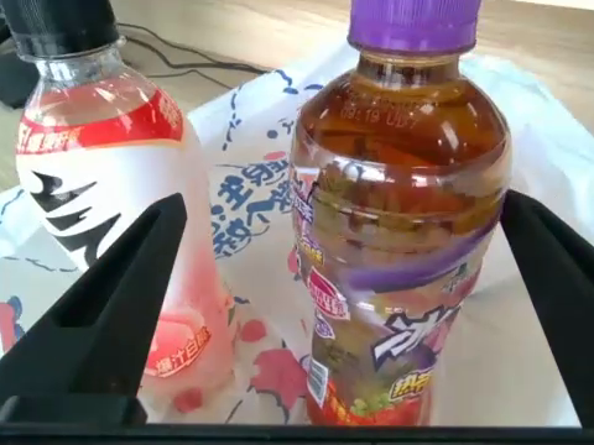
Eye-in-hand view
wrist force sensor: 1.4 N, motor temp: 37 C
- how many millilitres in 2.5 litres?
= 2500 mL
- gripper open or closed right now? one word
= Open
- Estimate depth: the surface at (559,325). In inches, please.
= 3.6
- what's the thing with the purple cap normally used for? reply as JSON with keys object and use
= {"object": "plastic bottle", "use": "holding a drink"}
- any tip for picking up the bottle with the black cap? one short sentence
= Grip it gently around the body and keep it upright so the plastic doesn't get crushed.
- Depth to the surface at (417,305), please. In inches, please.
= 4.2
- At what distance from the camera does the tea bottle @ (399,235) appear (inches)?
= 3.6
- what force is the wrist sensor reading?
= 1.4 N
- the pink bottle @ (105,199) further than 8 in from cam
= nope
